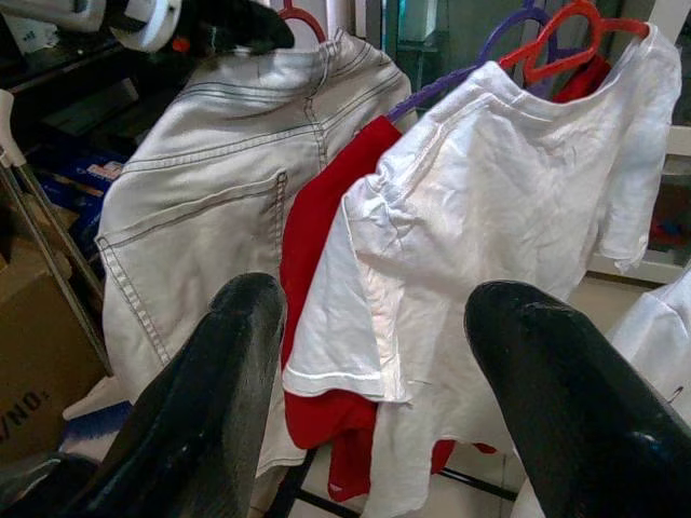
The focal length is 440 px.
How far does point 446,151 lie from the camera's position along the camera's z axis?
0.959ft

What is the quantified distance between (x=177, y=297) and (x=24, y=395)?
29.08 inches

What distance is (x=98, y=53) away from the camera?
3.076ft

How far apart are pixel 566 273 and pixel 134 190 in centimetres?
41.8

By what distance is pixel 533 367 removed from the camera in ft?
0.24

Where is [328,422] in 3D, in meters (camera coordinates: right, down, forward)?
(-0.012, 0.160, 0.412)

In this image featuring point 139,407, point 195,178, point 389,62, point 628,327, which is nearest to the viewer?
point 139,407

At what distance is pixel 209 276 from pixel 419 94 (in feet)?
0.73

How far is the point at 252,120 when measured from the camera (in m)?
0.35

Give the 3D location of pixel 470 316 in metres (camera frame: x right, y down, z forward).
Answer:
(0.031, 0.015, 0.103)

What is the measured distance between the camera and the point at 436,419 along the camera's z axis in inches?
20.04

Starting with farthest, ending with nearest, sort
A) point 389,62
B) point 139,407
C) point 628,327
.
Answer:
1. point 389,62
2. point 628,327
3. point 139,407

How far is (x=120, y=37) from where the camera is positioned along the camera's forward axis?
0.27m

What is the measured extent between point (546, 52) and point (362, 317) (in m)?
0.23

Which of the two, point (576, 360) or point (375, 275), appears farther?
point (375, 275)

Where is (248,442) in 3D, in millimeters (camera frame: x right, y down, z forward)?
(-16, 32, 73)

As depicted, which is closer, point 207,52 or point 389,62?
point 207,52

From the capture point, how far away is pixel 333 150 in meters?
0.42

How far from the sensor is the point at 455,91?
28.1 cm

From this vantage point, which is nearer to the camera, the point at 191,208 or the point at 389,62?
the point at 191,208

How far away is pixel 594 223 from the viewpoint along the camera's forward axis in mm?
449

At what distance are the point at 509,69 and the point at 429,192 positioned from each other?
10.0cm

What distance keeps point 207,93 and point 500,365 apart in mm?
307
